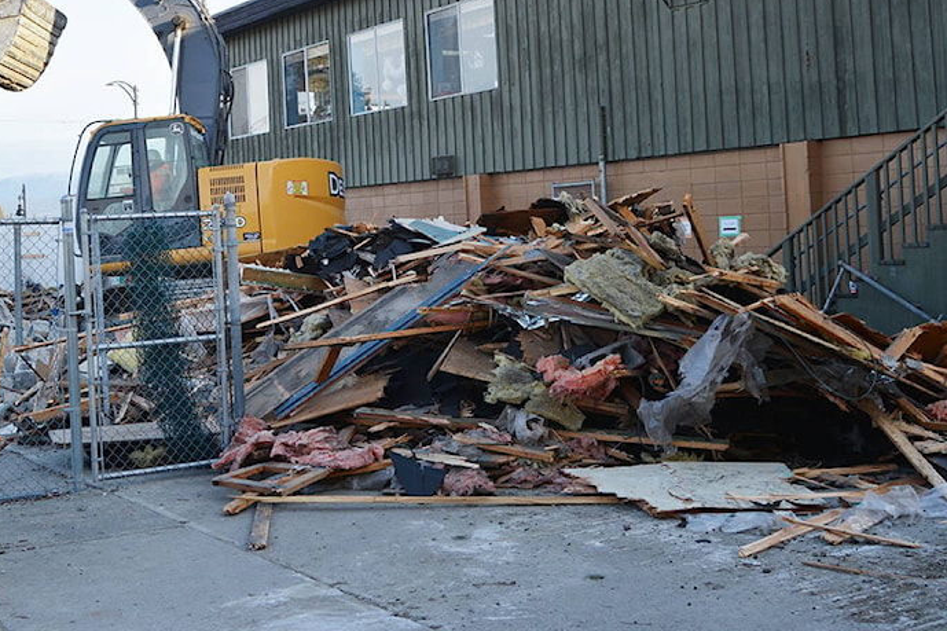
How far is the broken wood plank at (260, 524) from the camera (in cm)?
678.7
